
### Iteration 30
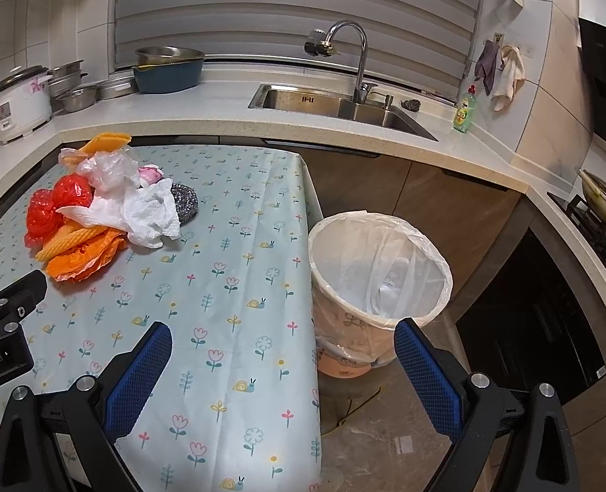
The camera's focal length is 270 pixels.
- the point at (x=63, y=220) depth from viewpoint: 11.6 inches
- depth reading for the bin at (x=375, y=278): 22.7 inches
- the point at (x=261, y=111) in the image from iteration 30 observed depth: 25.5 inches

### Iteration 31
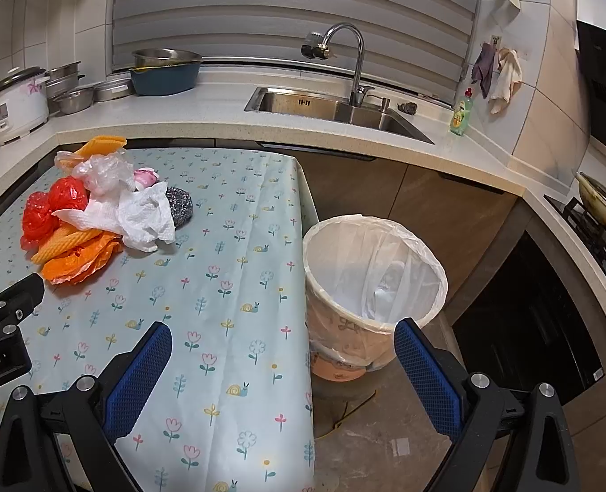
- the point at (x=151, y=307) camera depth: 10.9 inches
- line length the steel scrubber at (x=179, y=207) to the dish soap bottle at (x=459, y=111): 44.9 inches
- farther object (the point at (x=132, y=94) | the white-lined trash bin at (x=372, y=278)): the point at (x=132, y=94)

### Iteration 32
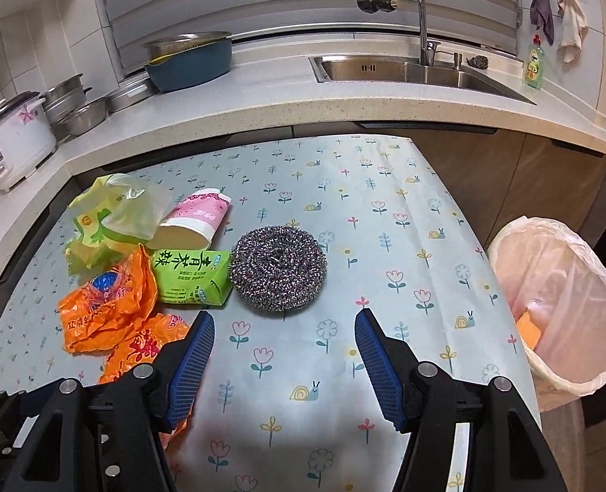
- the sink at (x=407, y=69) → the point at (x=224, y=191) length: 30.9 inches
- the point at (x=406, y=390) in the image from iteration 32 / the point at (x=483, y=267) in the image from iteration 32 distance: 8.1 inches
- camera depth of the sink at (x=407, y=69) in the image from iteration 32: 28.8 inches

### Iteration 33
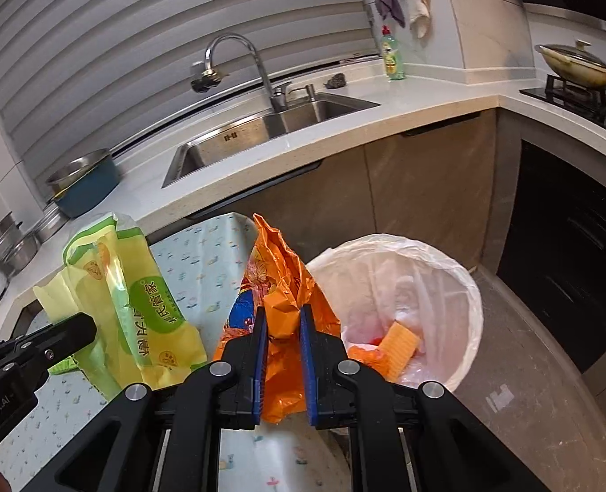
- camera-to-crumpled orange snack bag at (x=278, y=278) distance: 4.8 inches
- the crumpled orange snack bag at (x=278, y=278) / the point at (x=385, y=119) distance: 20.8 inches
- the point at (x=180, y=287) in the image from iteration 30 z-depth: 11.9 inches

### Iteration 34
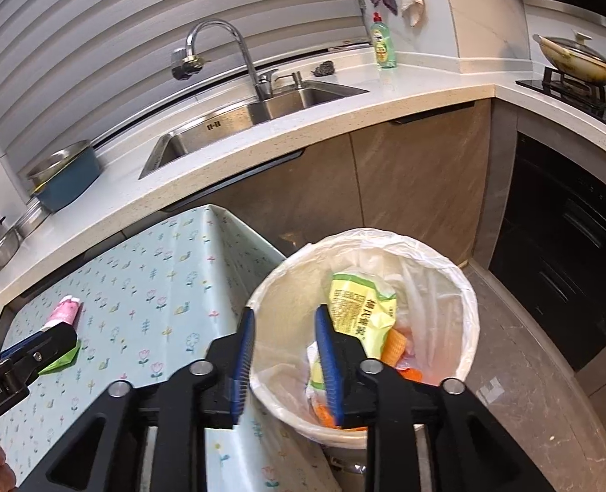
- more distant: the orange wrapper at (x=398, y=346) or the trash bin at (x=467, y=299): the orange wrapper
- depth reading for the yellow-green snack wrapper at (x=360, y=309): 13.1 inches
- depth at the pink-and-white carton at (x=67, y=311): 12.2 inches
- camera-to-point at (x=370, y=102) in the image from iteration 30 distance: 39.6 inches
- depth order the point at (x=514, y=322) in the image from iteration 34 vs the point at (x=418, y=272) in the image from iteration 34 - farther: the point at (x=514, y=322) in the image from iteration 34
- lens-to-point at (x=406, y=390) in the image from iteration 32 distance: 2.8 inches
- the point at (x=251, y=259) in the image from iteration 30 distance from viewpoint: 13.9 inches
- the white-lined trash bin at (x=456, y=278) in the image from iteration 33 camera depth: 11.7 inches
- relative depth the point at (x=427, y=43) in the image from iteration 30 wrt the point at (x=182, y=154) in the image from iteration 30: 13.4 inches
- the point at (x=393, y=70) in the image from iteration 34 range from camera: 30.3 inches
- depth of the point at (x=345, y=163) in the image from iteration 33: 22.5 inches
